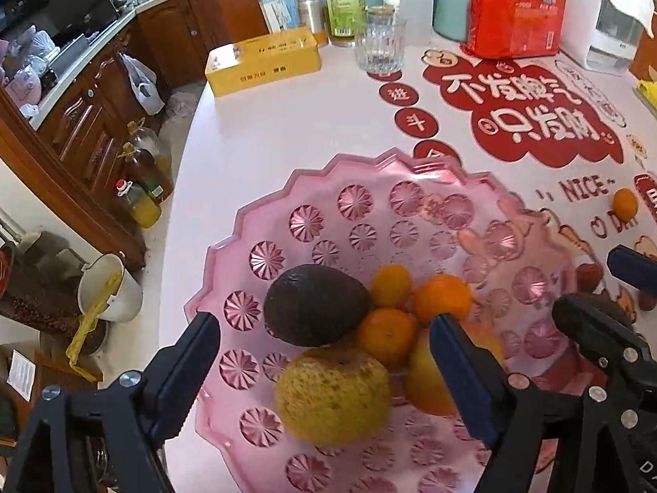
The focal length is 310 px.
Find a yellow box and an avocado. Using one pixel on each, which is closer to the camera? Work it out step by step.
Yellow box: pixel (273, 56), depth: about 41.1 cm
Avocado: pixel (312, 303), depth: about 18.5 cm
Depths: 18.5 < 41.1
Closer to the camera: avocado
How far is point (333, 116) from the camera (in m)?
0.376
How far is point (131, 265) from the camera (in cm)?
109.6
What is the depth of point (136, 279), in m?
1.121
